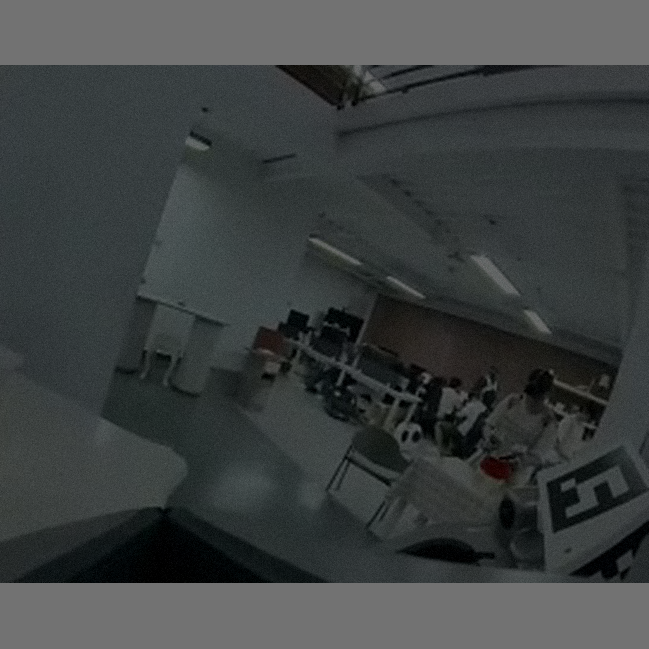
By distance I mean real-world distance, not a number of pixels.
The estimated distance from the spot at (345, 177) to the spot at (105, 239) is 321 centimeters.
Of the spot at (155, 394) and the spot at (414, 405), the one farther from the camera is the spot at (414, 405).
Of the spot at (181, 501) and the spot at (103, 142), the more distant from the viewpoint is the spot at (181, 501).
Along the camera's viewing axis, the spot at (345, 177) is 359 centimeters out.
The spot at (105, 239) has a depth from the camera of 71 centimeters.
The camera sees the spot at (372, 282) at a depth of 531 centimeters.
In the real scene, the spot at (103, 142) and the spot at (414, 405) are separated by 547 centimeters, point to point.
